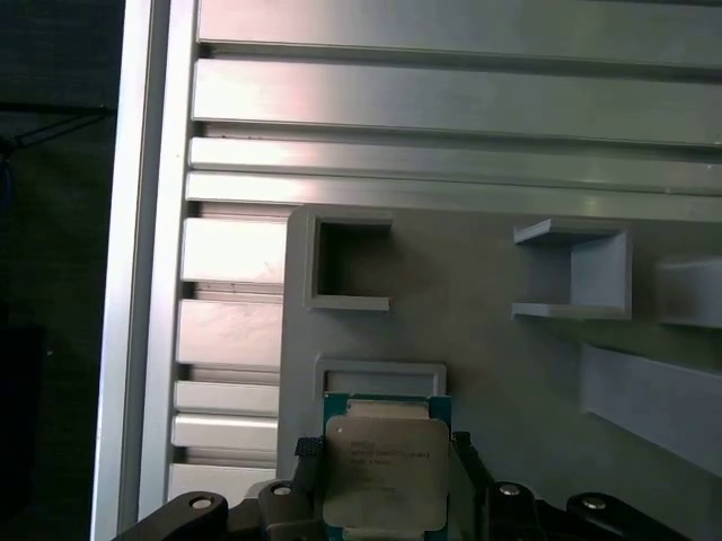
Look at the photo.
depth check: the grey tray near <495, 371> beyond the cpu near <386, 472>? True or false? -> True.
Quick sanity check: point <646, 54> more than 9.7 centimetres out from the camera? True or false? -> True.
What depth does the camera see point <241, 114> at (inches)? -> About 8.7 inches.
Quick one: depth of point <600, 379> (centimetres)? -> About 19.7 centimetres.
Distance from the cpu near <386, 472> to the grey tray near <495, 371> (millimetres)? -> About 84 millimetres.
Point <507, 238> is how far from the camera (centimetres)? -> About 21.1 centimetres.
